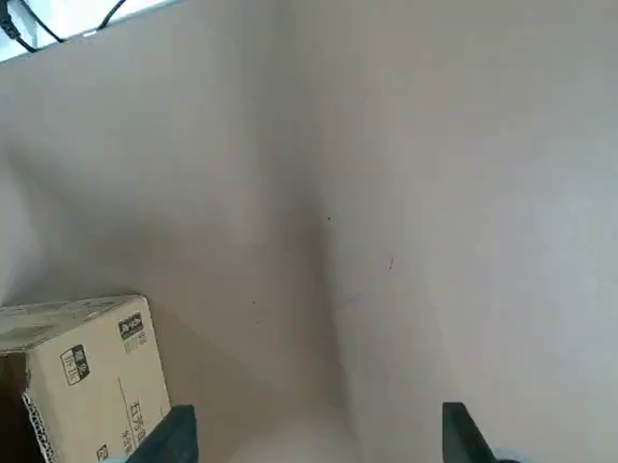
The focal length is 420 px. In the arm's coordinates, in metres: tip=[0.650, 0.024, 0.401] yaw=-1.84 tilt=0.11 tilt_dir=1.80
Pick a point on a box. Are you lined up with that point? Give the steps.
Box: pixel (84, 392)
Spot straight below the gripper: (369, 252)
Error right in the picture ≈ -0.295 m
Error up in the picture ≈ -0.129 m
Picture right, in the arm's axes = (cos(yaw), sin(yaw)) = (cos(-1.84), sin(-1.84)) = (-0.266, -0.964)
Picture up, in the arm's axes = (-sin(yaw), cos(yaw)) = (0.964, -0.266)
Move = error right × picture right + error up × picture up = -0.295 × (-0.266, -0.964) + (-0.129) × (0.964, -0.266) = (-0.046, 0.319) m
New position = tip + move = (0.650, 0.024) + (-0.046, 0.319) = (0.604, 0.343) m
Distance to move = √((-0.046)² + 0.319²) = 0.322 m
Lined up (within 0.02 m)? 0.322 ≥ 0.02, so no
